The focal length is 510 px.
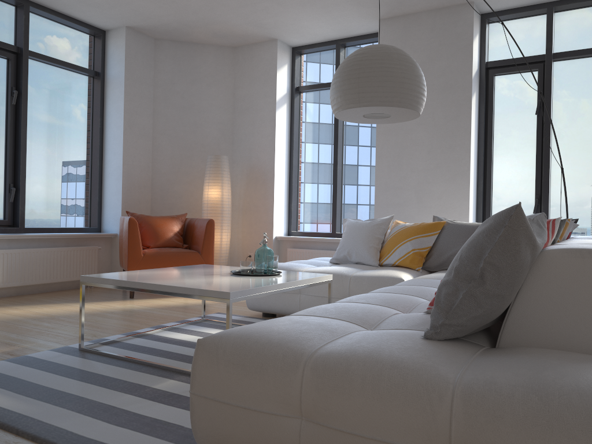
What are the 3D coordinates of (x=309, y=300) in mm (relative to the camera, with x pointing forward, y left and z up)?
(3869, -98, -596)

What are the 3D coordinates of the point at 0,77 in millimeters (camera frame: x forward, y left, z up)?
(5157, 2975, 1457)

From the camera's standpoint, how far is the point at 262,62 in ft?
20.8

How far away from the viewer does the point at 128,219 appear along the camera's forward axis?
4974 mm

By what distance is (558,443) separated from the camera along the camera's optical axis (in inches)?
43.3

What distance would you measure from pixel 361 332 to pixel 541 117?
4320 mm

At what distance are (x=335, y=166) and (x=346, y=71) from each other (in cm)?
317

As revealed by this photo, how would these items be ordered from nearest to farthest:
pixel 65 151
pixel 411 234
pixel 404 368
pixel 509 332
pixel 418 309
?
pixel 404 368
pixel 509 332
pixel 418 309
pixel 411 234
pixel 65 151

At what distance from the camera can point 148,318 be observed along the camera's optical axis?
13.1 feet

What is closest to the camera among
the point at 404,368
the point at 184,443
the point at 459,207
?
the point at 404,368

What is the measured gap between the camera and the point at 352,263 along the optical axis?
4.39 m

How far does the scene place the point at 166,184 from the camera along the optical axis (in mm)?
6358

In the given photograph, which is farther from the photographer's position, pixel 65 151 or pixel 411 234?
pixel 65 151

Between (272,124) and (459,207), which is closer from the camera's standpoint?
(459,207)

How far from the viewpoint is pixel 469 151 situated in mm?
5075

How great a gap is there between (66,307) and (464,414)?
399 cm

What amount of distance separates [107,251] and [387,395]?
17.2 feet

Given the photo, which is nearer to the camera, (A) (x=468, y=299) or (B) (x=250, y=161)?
(A) (x=468, y=299)

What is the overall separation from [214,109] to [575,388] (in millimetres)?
5881

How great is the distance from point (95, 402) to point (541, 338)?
1.74 m

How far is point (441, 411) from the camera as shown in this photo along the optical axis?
124 centimetres

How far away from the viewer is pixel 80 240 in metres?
5.63

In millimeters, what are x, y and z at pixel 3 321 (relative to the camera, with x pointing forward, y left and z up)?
(3773, 2155, -734)
